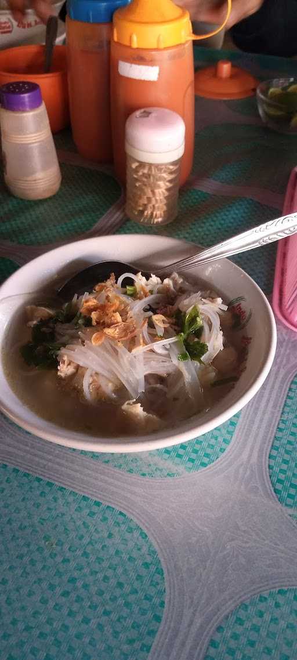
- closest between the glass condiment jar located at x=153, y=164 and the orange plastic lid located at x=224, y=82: glass condiment jar
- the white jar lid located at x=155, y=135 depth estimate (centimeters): 55
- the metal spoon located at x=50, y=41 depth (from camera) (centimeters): 71
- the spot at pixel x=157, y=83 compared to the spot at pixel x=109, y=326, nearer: spot at pixel x=109, y=326
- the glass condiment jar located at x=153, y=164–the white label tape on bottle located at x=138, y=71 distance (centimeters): 8
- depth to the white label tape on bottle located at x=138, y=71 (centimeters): 58
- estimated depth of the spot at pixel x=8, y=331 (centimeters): 49
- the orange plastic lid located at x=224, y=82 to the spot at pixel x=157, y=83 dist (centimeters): 24
